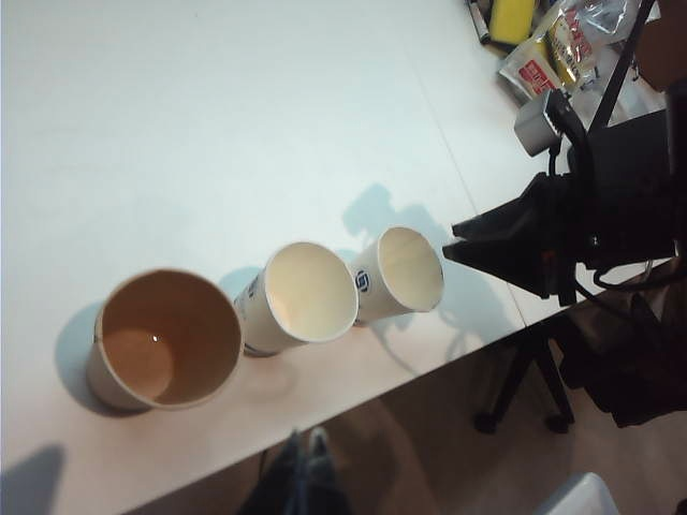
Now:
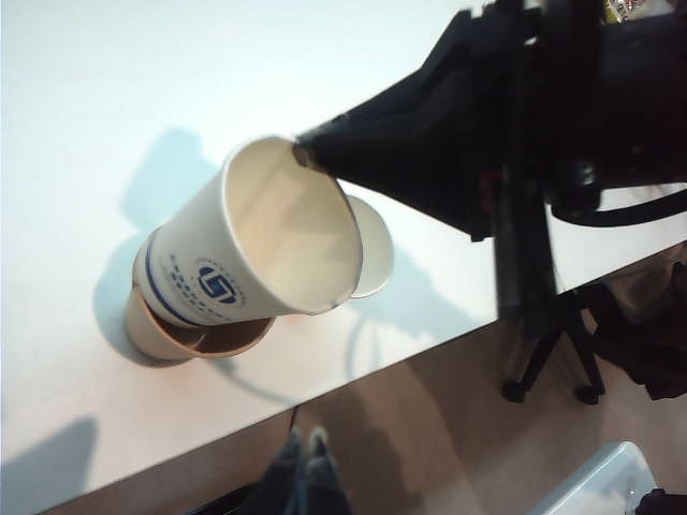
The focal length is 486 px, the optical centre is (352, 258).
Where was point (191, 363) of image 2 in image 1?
[155, 411]
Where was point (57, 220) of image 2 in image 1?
[21, 271]
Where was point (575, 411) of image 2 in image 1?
[546, 440]
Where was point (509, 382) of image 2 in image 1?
[481, 414]
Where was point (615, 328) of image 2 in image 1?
[580, 358]
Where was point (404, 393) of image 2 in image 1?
[376, 428]
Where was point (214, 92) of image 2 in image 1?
[182, 141]
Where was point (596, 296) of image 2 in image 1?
[561, 327]
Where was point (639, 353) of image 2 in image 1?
[604, 382]
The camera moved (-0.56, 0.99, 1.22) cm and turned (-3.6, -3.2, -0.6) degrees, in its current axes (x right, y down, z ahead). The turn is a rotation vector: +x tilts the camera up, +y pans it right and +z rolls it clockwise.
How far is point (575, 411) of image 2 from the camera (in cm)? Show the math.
In image 1: (546, 440)
Lens distortion: small
Without the rotation = (546, 440) rotated by (3.6, 3.2, 0.6) degrees = (572, 412)
Shift in x = 572 - 575 = -3 px, too small to triangulate
Estimated depth: about 191.2 cm
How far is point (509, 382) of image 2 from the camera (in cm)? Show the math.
In image 1: (481, 414)
Lens distortion: small
Without the rotation = (481, 414) rotated by (3.6, 3.2, 0.6) degrees = (506, 385)
Shift in x = 506 - 509 = -3 px, too small to triangulate
Estimated depth: about 176.0 cm
